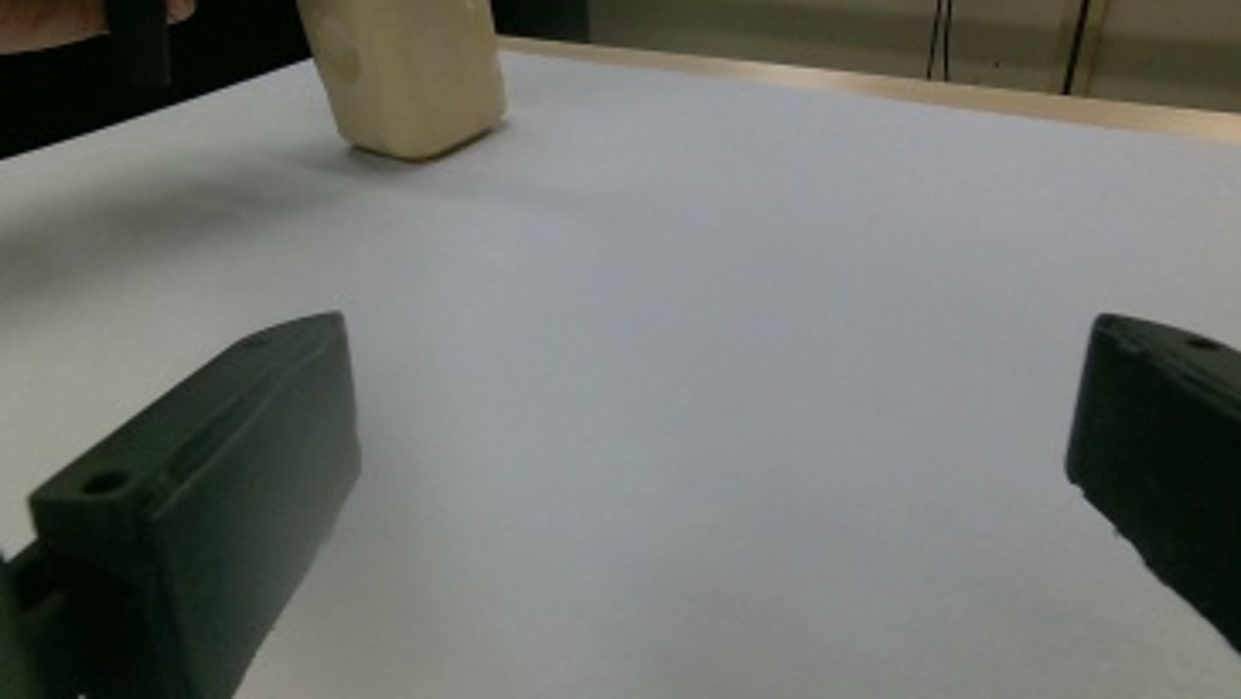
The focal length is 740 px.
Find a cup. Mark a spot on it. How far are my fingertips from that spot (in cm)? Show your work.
Where the fingertips would meet: pixel (701, 332), depth ≈ 11.2 cm
Cup: pixel (397, 15), depth ≈ 36.4 cm
Forward = object depth − fingertip depth = 36.4 − 11.2 = 25.2 cm
Right of the fingertips ≈ -13.0 cm
Down from the fingertips ≈ -14.1 cm
Distance = √(forward² + right² + down²) = √(25.2² + (-13.0)² + (-14.1)²) = 31.7 cm
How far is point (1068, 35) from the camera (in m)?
1.288
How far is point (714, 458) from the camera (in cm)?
20.7
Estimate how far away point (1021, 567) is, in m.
0.169
